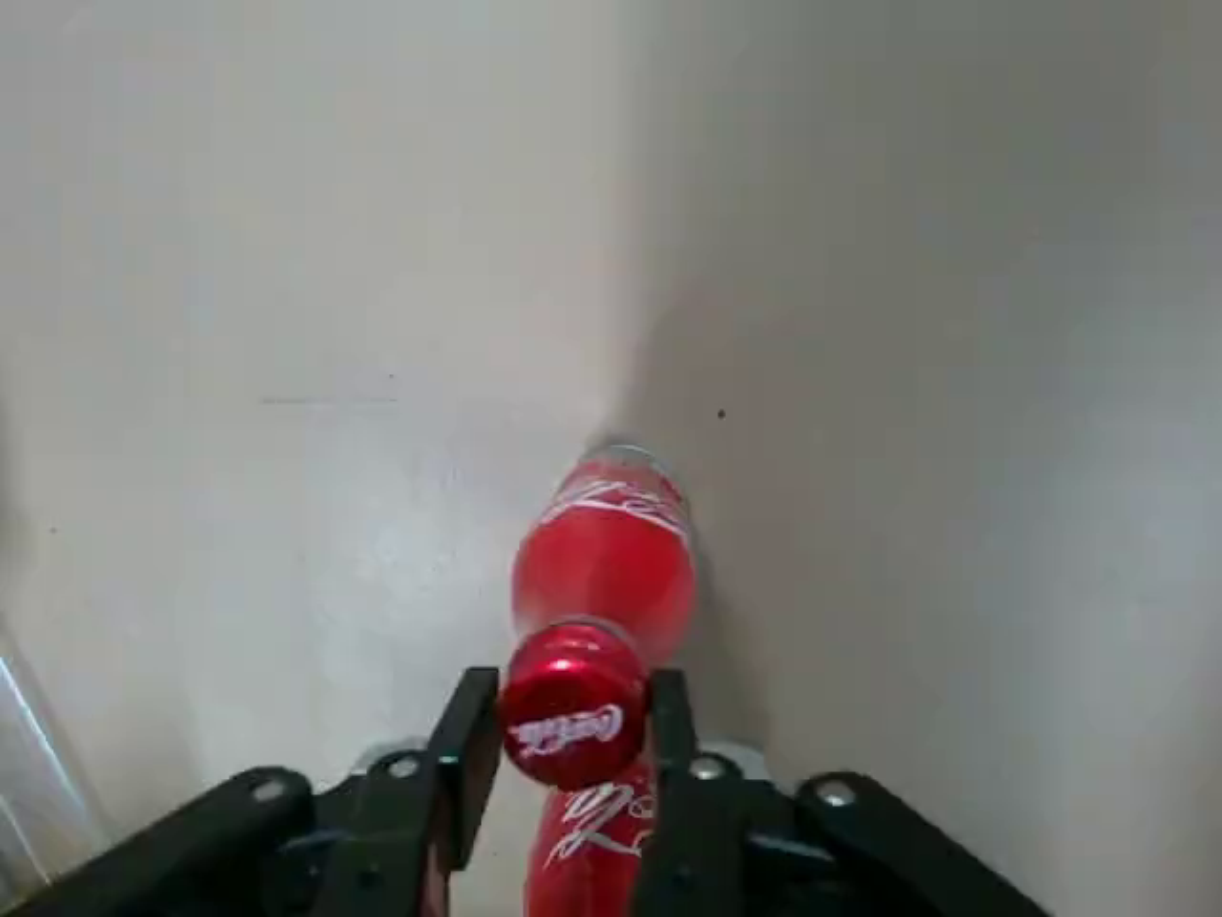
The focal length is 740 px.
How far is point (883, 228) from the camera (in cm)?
29.2
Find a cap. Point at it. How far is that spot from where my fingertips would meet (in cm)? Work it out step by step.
Where the fingertips would meet: at (575, 709), depth ≈ 15.6 cm
Cap: at (575, 682), depth ≈ 13.2 cm
Ahead = object depth - fingertip depth = 13.2 - 15.6 = -2.4 cm
Right of the fingertips ≈ 0.1 cm
Down from the fingertips ≈ -1.3 cm
Distance = √(ahead² + right² + down²) = √((-2.4)² + 0.1² + (-1.3)²) = 2.7 cm
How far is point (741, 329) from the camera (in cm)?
30.1
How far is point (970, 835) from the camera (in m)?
0.335
